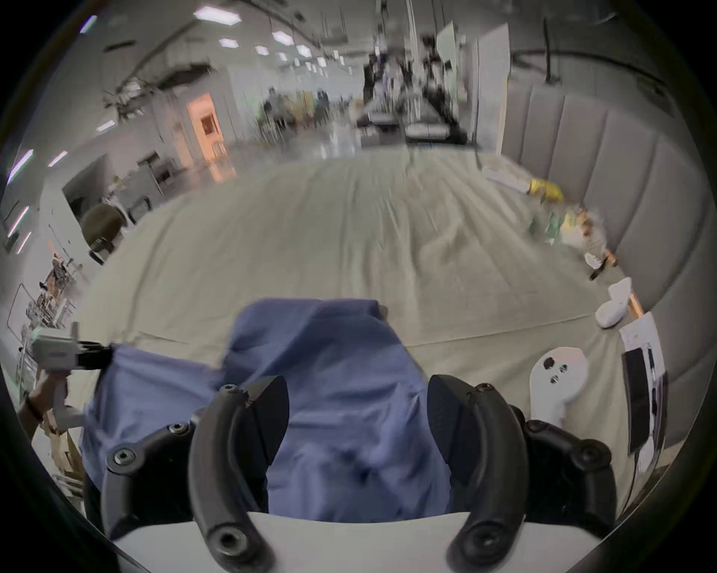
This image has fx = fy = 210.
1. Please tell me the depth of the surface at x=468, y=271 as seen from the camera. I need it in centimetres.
26.5 centimetres from the camera.
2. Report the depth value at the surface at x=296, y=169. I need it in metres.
0.647 metres from the camera.
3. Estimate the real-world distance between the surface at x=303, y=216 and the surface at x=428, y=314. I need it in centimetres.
Close to 31.0 centimetres.
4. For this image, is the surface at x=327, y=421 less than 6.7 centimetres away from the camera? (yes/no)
no
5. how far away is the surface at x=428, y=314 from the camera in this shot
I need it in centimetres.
It's 23.3 centimetres away.
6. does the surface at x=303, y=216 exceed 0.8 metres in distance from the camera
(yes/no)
no
